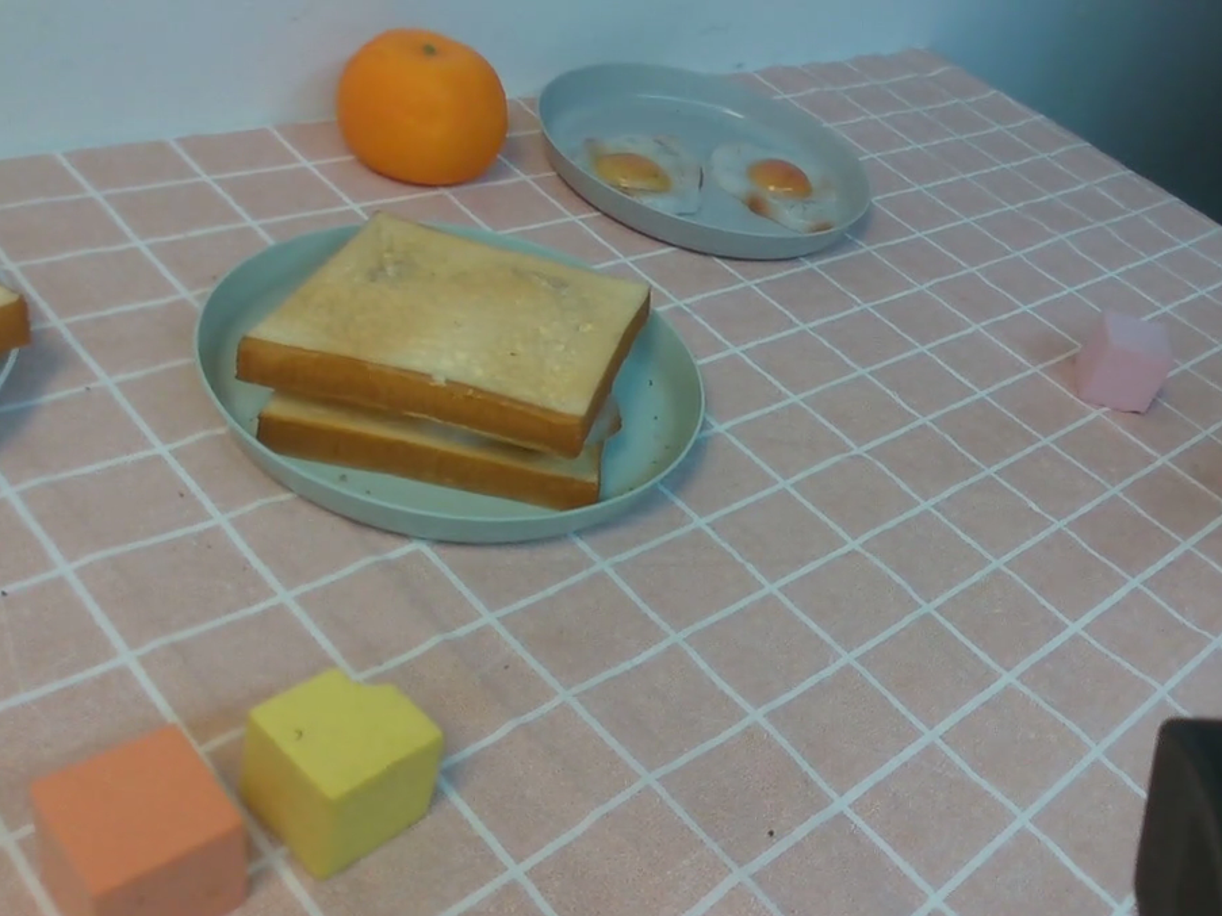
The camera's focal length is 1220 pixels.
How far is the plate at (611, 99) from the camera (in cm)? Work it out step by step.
Physical size ≈ 18.1 cm
Edges: (540, 95), (852, 225)
Apparent size = sqrt((852 - 540)^2 + (225 - 95)^2) = 338 px
Distance = focal length * physical size / apparent size = 1220 * 18.1 / 338 = 65.3 cm
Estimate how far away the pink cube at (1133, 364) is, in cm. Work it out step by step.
Physical size ≈ 4.4 cm
Edges: (1079, 353), (1169, 372)
Apparent size = sqrt((1169 - 1079)^2 + (372 - 353)^2) = 92 px
Distance = focal length * physical size / apparent size = 1220 * 4.4 / 92 = 58.3 cm
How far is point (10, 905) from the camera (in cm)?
29.1
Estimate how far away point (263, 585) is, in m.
0.39
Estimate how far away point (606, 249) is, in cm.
59.6
